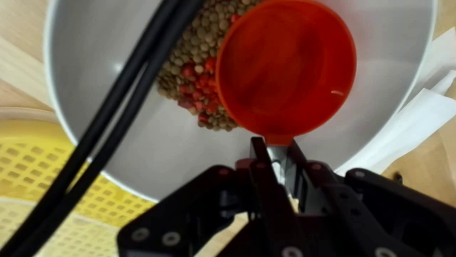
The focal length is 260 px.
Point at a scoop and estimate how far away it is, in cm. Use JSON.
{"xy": [285, 70], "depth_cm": 18.6}
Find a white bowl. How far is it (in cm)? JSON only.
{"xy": [168, 150], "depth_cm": 17.7}
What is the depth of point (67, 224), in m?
0.240
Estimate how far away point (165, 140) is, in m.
0.178
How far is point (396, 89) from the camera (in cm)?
15.6
